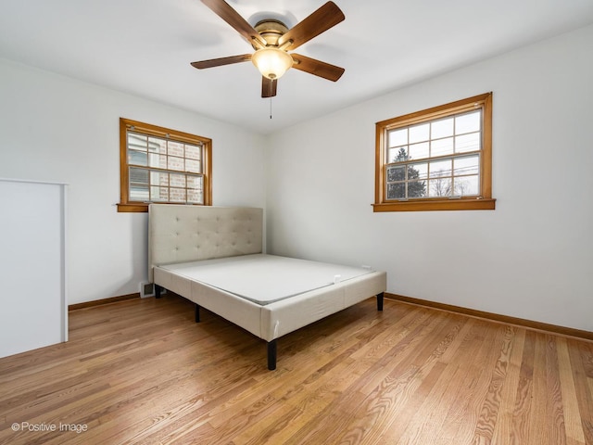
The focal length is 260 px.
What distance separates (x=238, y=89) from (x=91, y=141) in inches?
70.2

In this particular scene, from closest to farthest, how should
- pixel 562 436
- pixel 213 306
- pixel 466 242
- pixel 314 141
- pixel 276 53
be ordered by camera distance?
pixel 562 436 < pixel 276 53 < pixel 213 306 < pixel 466 242 < pixel 314 141

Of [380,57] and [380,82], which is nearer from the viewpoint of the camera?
[380,57]

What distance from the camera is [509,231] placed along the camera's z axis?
2428 millimetres

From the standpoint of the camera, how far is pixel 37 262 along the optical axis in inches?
76.2

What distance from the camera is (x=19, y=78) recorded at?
2541mm

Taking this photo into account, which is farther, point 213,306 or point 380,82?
point 380,82

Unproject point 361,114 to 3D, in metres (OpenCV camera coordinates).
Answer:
(0.87, -1.44, 3.43)

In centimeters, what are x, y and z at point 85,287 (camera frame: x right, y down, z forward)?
(-238, 74, 292)

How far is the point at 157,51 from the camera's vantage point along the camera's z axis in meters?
2.34

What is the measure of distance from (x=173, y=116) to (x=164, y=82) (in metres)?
0.73

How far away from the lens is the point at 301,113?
379cm

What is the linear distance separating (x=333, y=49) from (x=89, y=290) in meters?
3.61

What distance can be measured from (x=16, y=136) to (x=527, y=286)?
5.06 metres

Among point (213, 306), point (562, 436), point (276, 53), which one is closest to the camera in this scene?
point (562, 436)

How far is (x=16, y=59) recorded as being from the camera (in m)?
2.49

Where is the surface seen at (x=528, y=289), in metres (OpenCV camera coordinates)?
(2.11, 0.61, 2.35)

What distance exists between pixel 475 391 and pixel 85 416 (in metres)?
2.14

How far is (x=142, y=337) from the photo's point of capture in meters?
2.21

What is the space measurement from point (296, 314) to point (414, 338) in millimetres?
1090

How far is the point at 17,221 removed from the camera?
1.86 m

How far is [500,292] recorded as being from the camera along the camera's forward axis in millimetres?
2486
